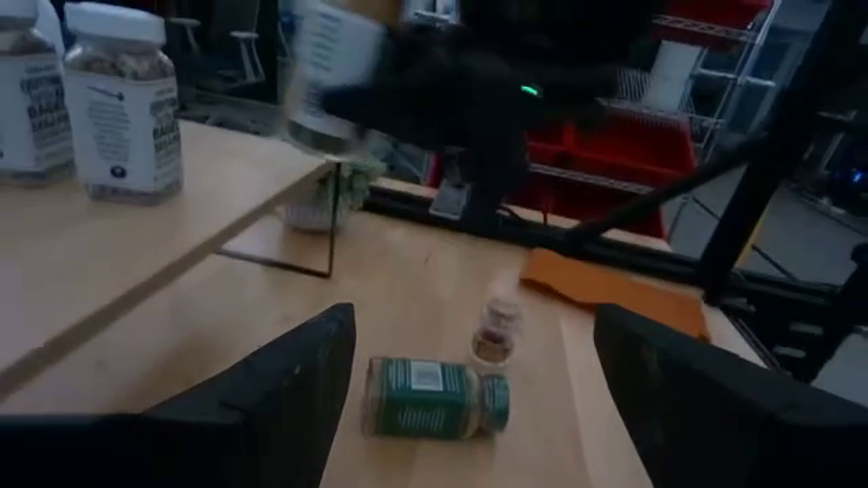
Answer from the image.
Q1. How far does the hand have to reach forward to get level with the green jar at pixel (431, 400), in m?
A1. Close to 0.160 m.

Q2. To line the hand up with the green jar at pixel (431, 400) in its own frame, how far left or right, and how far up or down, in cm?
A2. Go 1.4 cm left and 15.3 cm down.

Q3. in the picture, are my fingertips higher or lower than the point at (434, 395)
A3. The fingertips are higher in the picture.

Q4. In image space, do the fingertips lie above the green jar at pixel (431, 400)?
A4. Yes.

